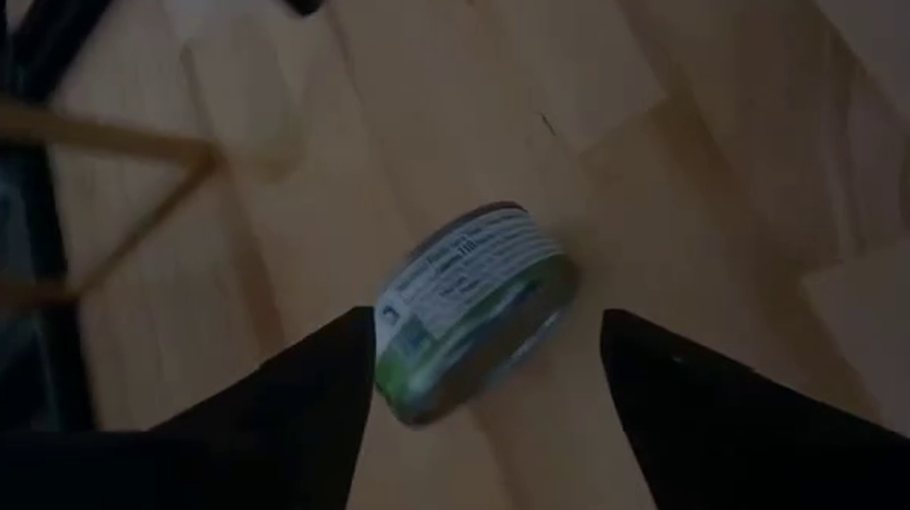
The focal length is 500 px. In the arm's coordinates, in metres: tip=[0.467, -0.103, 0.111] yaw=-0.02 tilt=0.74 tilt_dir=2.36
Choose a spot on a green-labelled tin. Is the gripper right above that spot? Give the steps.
Green-labelled tin: pixel (475, 296)
Going straight down, the gripper lands at: (625, 324)
Error right in the image ≈ -0.021 m
Error up in the image ≈ 0.010 m
Image right, in the arm's axes = (cos(yaw), sin(yaw)) = (cos(-0.02), sin(-0.02)) = (1.000, -0.020)
Image up, in the arm's axes = (-sin(yaw), cos(yaw)) = (0.020, 1.000)
Move = error right · image right + error up · image up = -0.021 · (1.000, -0.020) + 0.010 · (0.020, 1.000) = (-0.021, 0.010) m
Target = tip + move = (0.467, -0.103) + (-0.021, 0.010) = (0.446, -0.093) m
Length of the move = √((-0.021)² + 0.010²) = 0.023 m
Lined up (within 0.02 m)? 0.023 ≥ 0.02, so no
